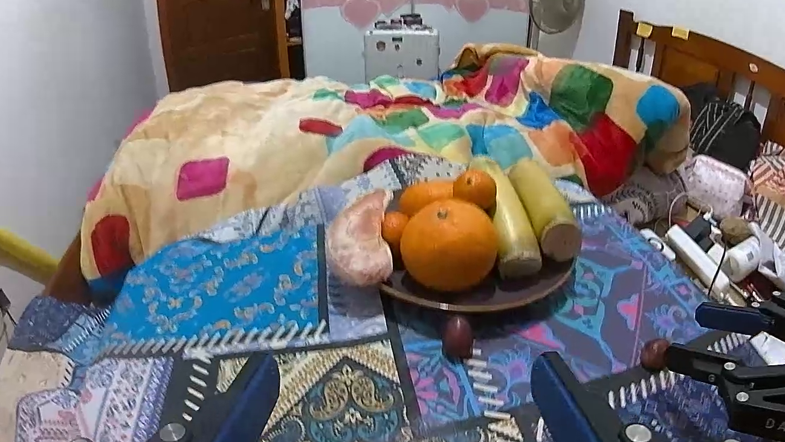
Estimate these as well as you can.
is the large orange at column 450, row 245 over 3 cm wide
1: No
2: Yes
Answer: 2
How far off is the small orange at column 477, row 188 from whoever took this picture?
1: 26.7 cm
2: 5.5 cm
3: 12.2 cm
Answer: 1
What depth would a depth sensor at the camera report for the large orange at column 450, row 245?
1: 23.2 cm
2: 40.8 cm
3: 71.5 cm
Answer: 1
